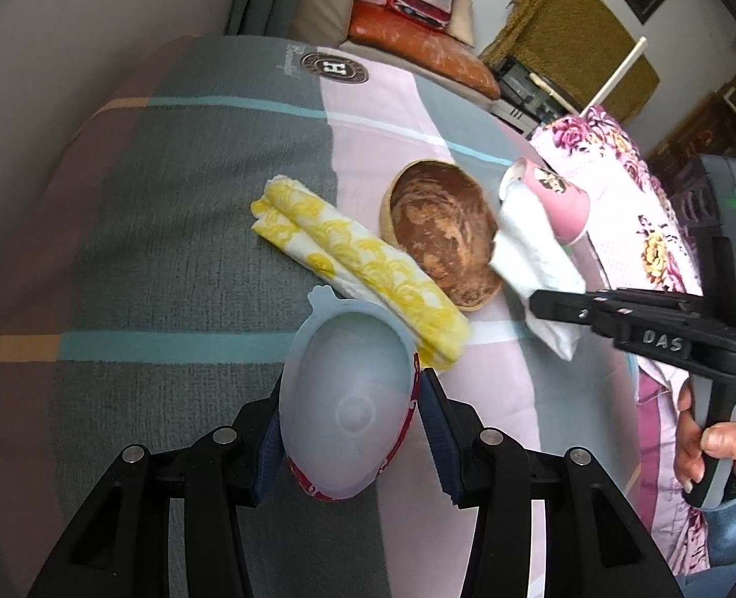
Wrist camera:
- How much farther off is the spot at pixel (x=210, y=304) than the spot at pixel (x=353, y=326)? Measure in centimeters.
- About 3.1 centimeters.
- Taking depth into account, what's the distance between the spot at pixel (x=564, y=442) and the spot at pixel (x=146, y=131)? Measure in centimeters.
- About 40.0 centimeters.
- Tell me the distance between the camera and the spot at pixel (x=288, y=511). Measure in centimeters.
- About 11.5 centimeters.
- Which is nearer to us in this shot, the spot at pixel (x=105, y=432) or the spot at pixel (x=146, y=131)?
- The spot at pixel (x=105, y=432).
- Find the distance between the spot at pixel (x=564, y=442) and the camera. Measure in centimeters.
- About 19.9 centimeters.
